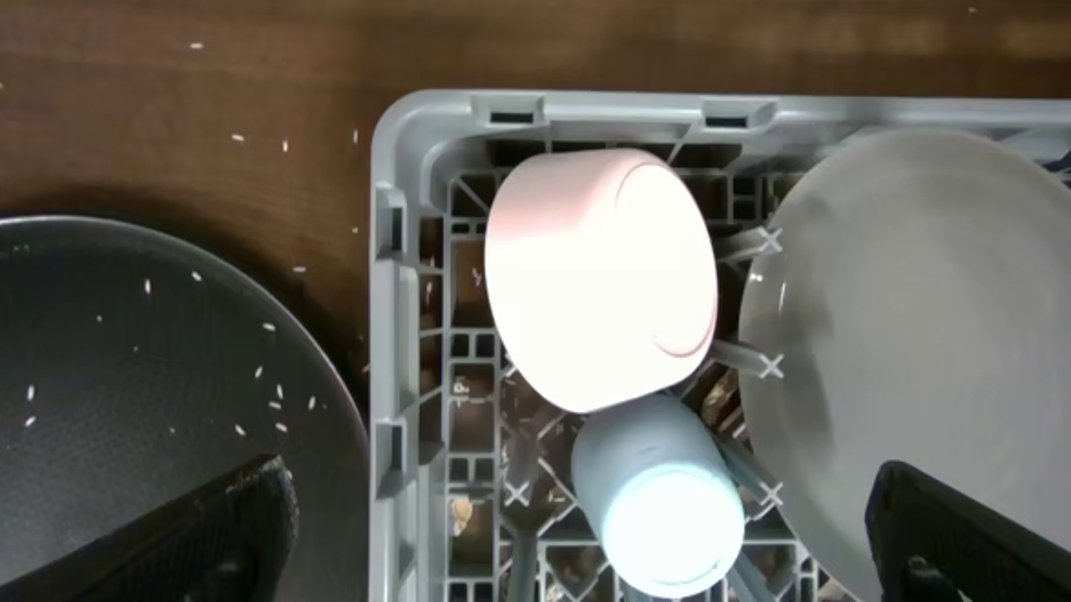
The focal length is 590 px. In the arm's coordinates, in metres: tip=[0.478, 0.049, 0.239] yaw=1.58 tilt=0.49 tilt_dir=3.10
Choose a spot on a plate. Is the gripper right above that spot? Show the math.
Plate: at (949, 303)
Spot straight below the gripper: (564, 383)
Offset right in the image ≈ 0.139 m
Offset up in the image ≈ 0.033 m
Image right, in the arm's axes = (cos(yaw), sin(yaw)) = (cos(1.58), sin(1.58)) = (-0.009, 1.000)
Image up, in the arm's axes = (-sin(yaw), cos(yaw)) = (-1.000, -0.009)
Move = offset right × image right + offset up × image up = 0.139 × (-0.009, 1.000) + 0.033 × (-1.000, -0.009) = (-0.034, 0.139) m
Goal = tip + move = (0.478, 0.049) + (-0.034, 0.139) = (0.444, 0.188) m
Distance to move = √((-0.034)² + 0.139²) = 0.143 m
Lined up (within 0.02 m)? 0.143 ≥ 0.02, so no
